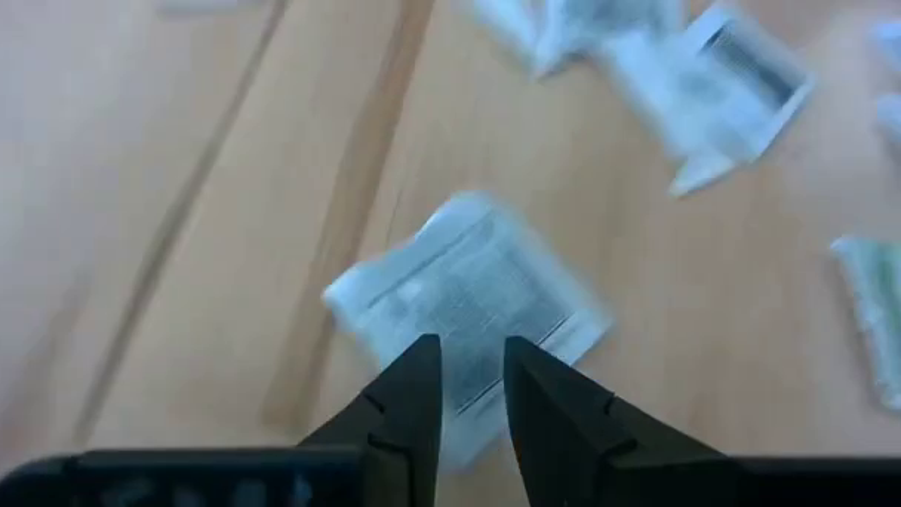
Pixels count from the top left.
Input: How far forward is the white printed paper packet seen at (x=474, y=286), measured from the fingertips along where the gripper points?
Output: 2.3cm.
